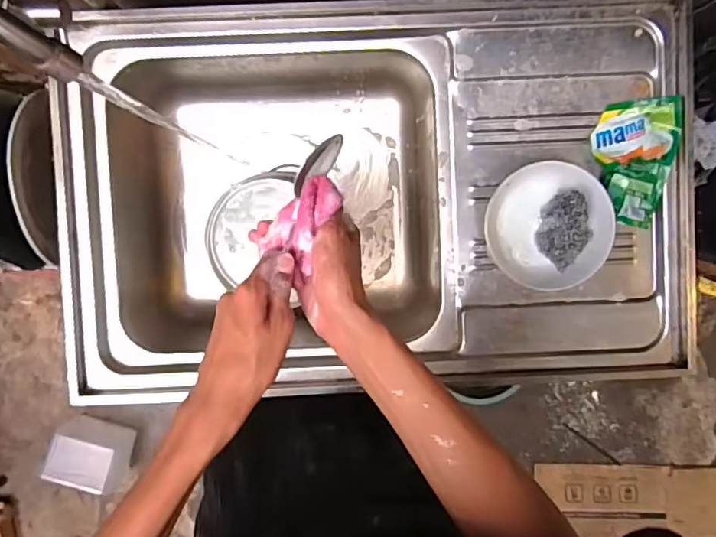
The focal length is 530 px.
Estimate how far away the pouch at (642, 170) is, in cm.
64.5
